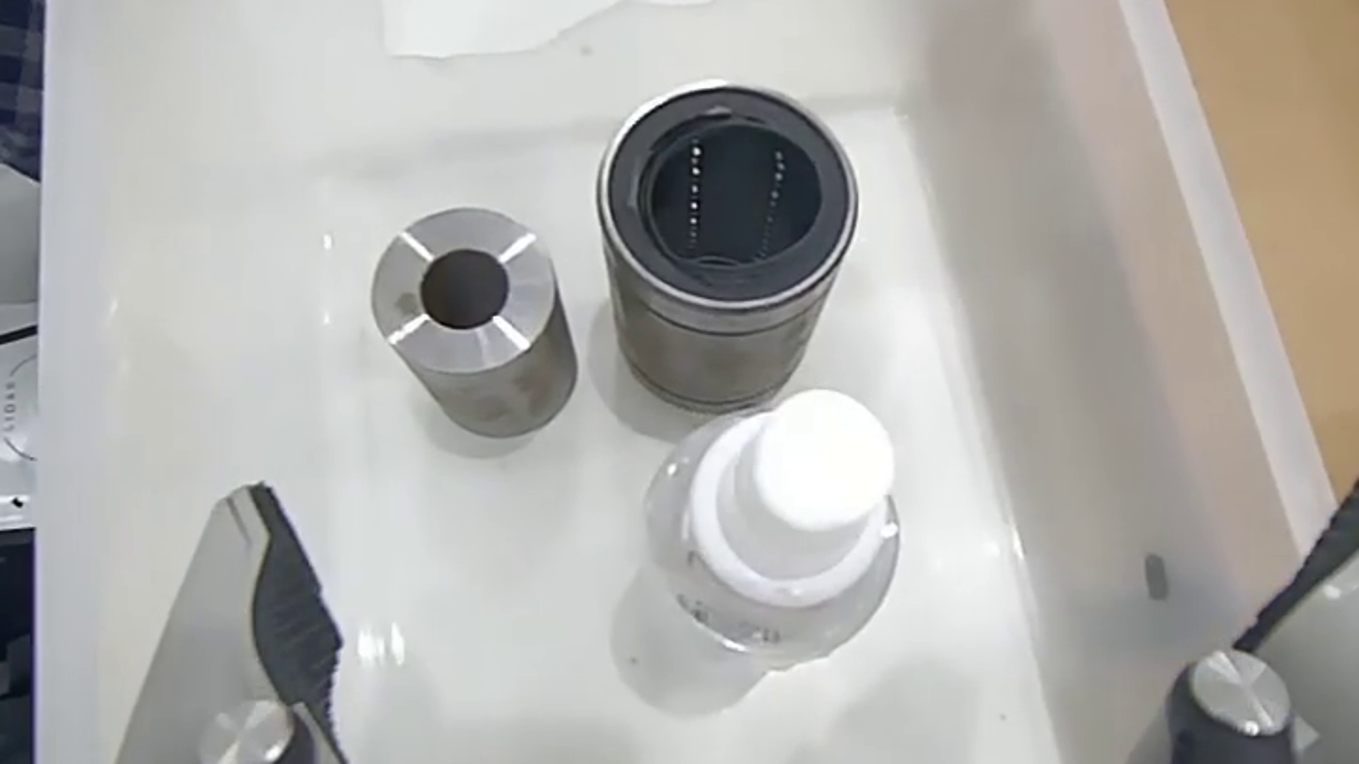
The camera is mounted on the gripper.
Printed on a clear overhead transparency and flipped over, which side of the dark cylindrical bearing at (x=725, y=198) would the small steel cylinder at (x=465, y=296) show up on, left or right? right
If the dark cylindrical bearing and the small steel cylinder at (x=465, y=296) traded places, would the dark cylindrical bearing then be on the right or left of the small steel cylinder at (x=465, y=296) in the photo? left
